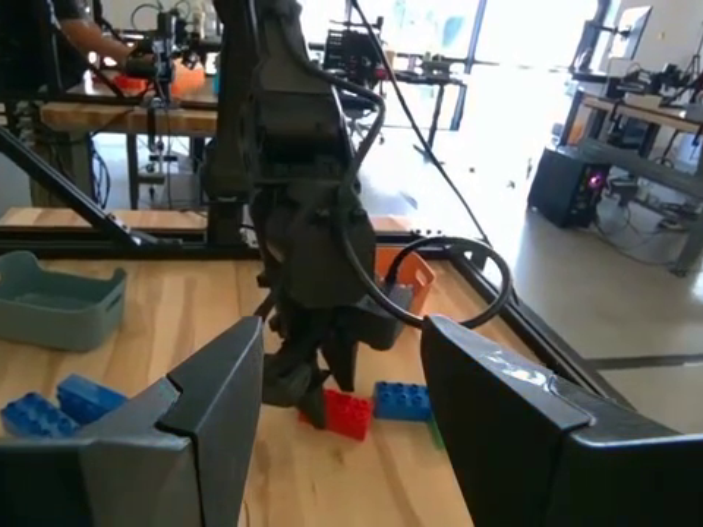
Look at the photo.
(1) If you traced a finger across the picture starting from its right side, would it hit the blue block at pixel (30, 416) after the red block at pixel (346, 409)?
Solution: yes
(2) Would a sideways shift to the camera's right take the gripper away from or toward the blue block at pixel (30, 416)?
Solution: away from
